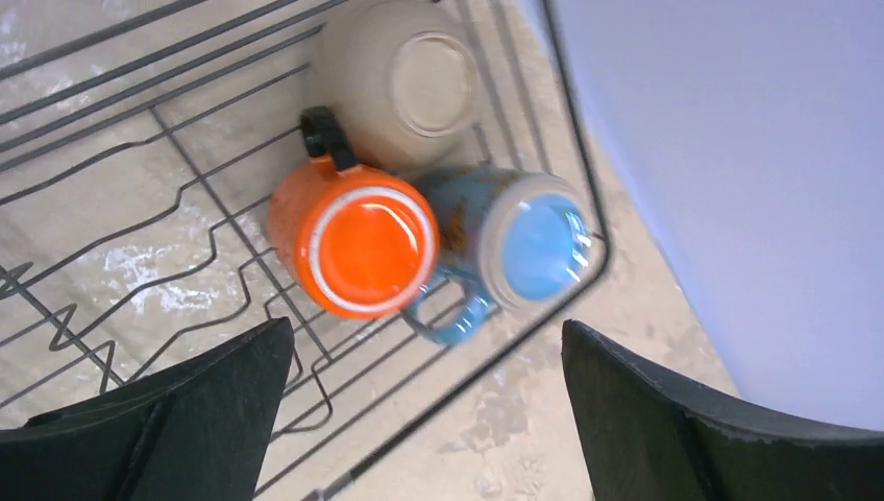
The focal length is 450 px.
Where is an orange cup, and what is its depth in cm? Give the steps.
Position in the image: (351, 221)
Endpoints: (293, 275), (387, 173)
Size in pixels = √((387 − 293)² + (275 − 173)²) = 139 px
Physical size ≈ 7.3 cm
Distance from the camera = focal length × physical size / size in pixels = 450 × 7.3 / 139 = 23.6 cm
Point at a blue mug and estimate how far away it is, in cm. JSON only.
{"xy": [514, 251], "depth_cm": 25.5}
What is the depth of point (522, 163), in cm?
41.8
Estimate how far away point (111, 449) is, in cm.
6.7
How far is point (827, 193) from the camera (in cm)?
34.0
